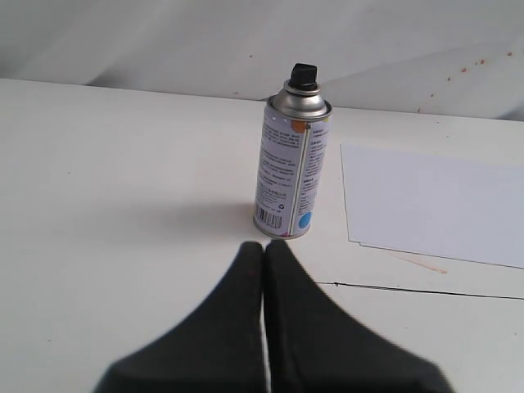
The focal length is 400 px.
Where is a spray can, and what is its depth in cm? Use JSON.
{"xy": [291, 166], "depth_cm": 34.7}
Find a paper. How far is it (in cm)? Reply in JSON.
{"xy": [434, 205], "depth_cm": 47.2}
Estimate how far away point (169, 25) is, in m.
0.618
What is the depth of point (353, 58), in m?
0.645
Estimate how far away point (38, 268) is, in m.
0.344
